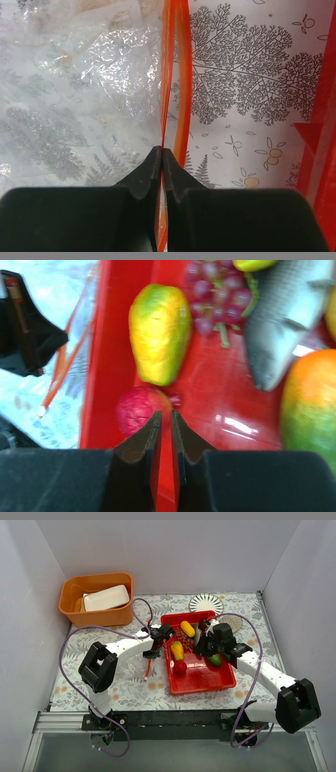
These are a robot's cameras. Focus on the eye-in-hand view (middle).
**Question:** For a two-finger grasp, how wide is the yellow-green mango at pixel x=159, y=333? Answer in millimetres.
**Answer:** Approx. 66 millimetres

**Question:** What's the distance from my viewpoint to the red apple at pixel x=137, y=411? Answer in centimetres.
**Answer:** Approx. 21.9 centimetres

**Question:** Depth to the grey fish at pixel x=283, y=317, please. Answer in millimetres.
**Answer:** Approx. 166 millimetres

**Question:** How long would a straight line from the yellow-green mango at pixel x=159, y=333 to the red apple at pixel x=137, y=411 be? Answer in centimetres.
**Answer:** Approx. 8.4 centimetres

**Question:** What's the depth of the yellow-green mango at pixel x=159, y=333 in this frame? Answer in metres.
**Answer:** Approx. 0.204 metres

